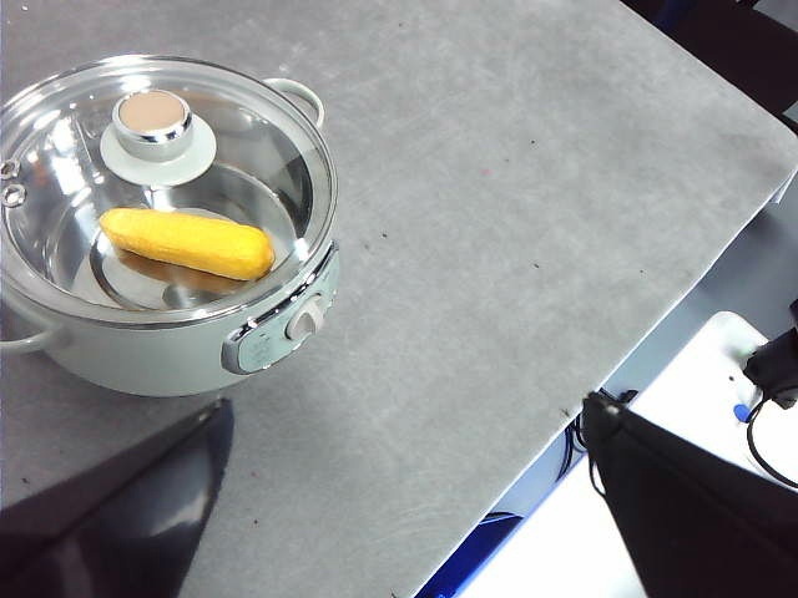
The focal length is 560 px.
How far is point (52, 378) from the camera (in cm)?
44.7
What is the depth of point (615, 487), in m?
0.117
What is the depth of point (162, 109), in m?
0.352
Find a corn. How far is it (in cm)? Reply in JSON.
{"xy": [188, 241], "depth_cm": 42.1}
